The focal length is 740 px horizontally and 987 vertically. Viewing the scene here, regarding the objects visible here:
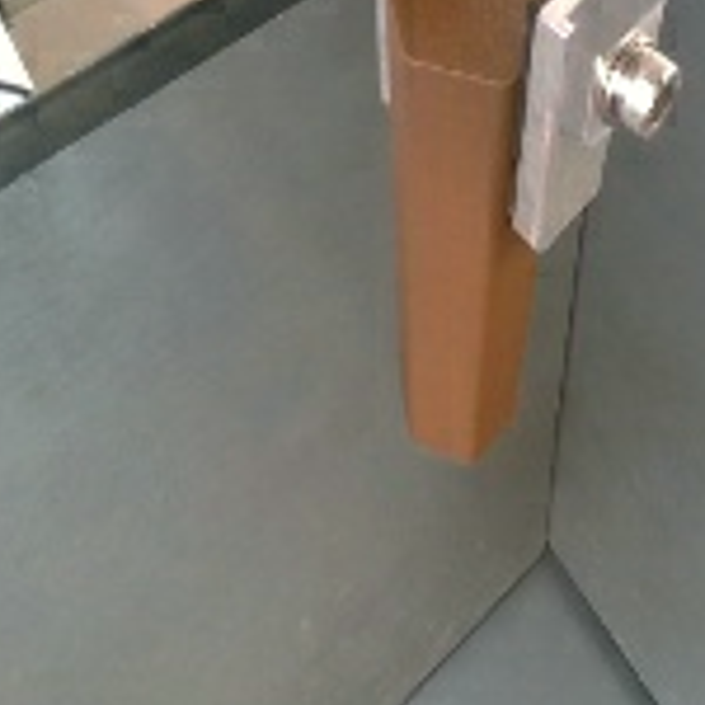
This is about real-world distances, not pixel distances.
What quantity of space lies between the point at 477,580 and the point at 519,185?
0.211 metres

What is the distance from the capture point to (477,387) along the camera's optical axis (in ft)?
0.606

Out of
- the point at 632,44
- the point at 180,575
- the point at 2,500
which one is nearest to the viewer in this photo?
the point at 632,44

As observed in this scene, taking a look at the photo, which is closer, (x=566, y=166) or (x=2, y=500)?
(x=566, y=166)

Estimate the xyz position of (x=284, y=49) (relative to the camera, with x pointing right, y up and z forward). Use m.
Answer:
(-0.025, 0.085, 0.273)

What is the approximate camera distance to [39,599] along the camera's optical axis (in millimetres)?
266

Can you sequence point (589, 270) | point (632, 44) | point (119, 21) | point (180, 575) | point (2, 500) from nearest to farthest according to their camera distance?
point (632, 44) < point (2, 500) < point (180, 575) < point (589, 270) < point (119, 21)

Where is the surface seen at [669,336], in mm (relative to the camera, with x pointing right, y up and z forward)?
(132, 5, 294)

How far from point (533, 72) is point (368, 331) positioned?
18.0 centimetres

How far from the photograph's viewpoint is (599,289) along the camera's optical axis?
12.44 inches

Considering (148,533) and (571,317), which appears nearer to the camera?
(148,533)

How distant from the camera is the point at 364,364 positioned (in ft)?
0.967

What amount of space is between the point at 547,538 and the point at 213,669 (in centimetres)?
14.8

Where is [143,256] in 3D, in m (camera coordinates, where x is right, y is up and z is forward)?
(-0.072, 0.026, 0.265)

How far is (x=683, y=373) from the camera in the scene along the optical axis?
291mm

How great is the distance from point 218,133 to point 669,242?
0.185 meters

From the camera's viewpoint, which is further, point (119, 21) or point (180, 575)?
point (119, 21)

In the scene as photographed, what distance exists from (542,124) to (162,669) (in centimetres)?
22.2

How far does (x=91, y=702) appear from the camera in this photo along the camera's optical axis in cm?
27.5

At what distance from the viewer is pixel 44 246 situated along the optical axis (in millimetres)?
255

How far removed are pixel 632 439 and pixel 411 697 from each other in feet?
0.413

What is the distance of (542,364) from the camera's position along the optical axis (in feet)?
1.047

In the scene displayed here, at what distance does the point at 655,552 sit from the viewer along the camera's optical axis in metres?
0.297
